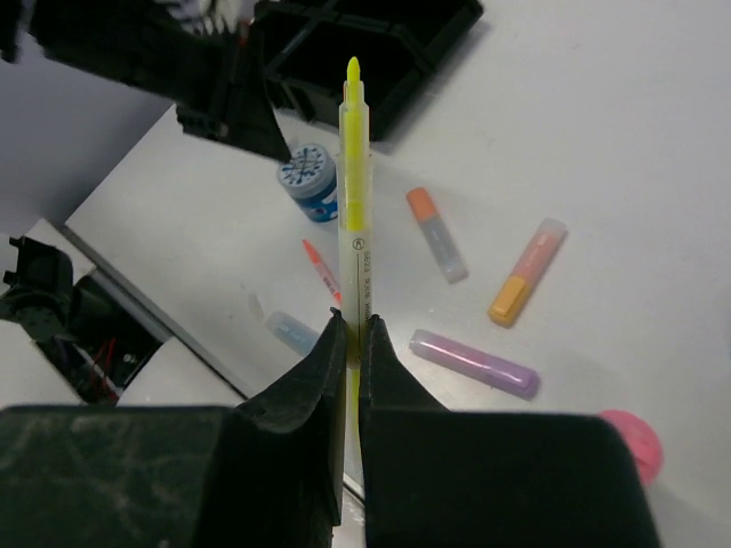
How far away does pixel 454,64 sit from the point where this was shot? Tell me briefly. 59.7 centimeters or so.
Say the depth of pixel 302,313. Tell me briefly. Somewhere near 49.6 centimeters.
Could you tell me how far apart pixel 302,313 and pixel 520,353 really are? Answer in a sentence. That's roughly 23.2 centimeters.
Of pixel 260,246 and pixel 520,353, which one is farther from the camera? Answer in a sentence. The farther one is pixel 260,246.
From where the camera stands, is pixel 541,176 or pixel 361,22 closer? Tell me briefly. pixel 541,176
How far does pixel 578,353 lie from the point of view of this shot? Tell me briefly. Roughly 38.7 centimeters from the viewpoint.
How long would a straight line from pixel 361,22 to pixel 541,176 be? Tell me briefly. About 30.7 centimeters.
